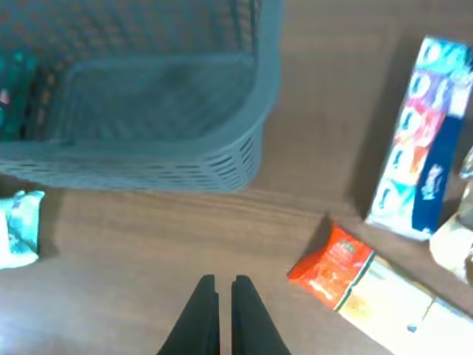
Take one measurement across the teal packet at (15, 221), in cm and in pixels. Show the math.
True span ≈ 11.1 cm
Edge pixels: (11, 267), (18, 192)
Apparent span = sqrt((18 - 11)^2 + (267 - 192)^2) = 75 px
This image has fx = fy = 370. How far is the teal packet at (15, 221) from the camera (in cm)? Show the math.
Depth = focal length * true span / apparent span = 370 * 11.1 / 75 = 54.8 cm
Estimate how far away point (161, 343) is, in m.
0.49
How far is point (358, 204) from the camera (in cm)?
50.0
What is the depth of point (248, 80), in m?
0.56
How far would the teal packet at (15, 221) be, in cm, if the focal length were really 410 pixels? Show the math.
Depth = focal length * true span / apparent span = 410 * 11.1 / 75 = 60.7 cm
